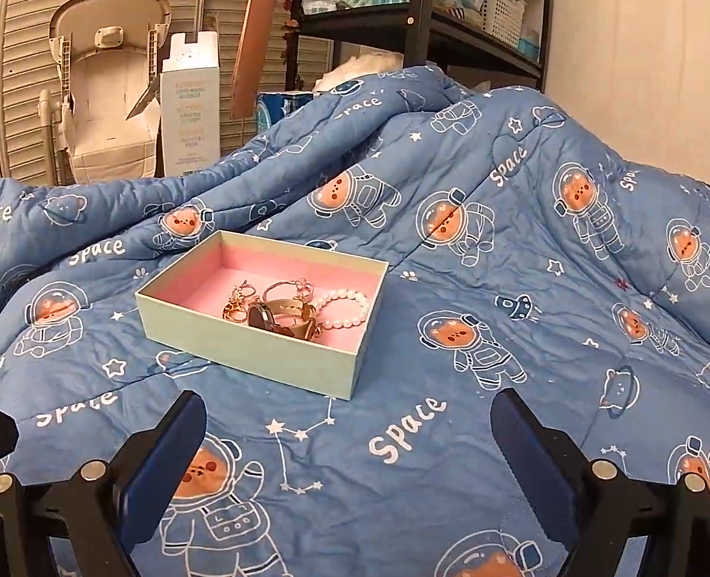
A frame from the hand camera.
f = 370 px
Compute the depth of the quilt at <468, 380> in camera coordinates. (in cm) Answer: 29.9 cm
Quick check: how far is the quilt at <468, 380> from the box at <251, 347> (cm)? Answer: 18.1 cm
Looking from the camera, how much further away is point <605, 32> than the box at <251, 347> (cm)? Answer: 58.2 cm
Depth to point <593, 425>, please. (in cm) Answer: 25.7 cm
